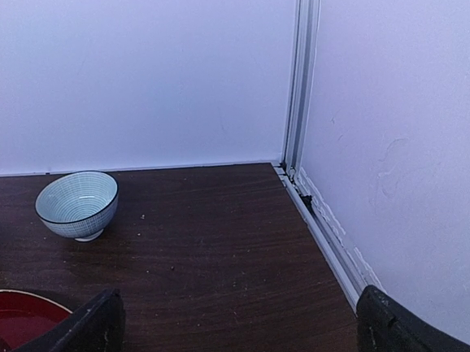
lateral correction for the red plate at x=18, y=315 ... left
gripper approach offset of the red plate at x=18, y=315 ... 2in
